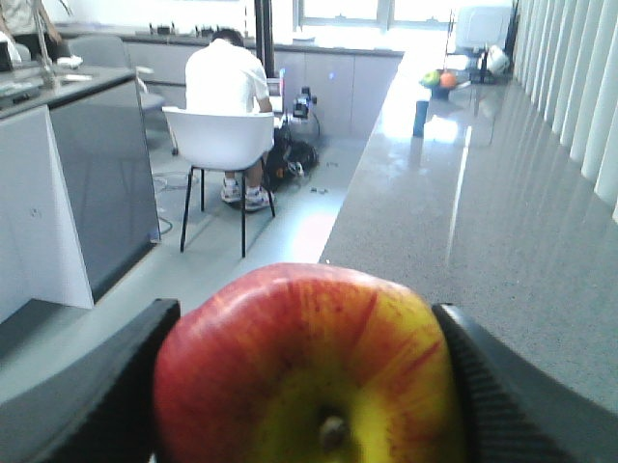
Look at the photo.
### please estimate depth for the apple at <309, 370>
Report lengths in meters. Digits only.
0.095

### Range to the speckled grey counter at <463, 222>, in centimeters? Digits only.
113.4

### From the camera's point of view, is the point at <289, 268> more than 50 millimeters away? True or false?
true

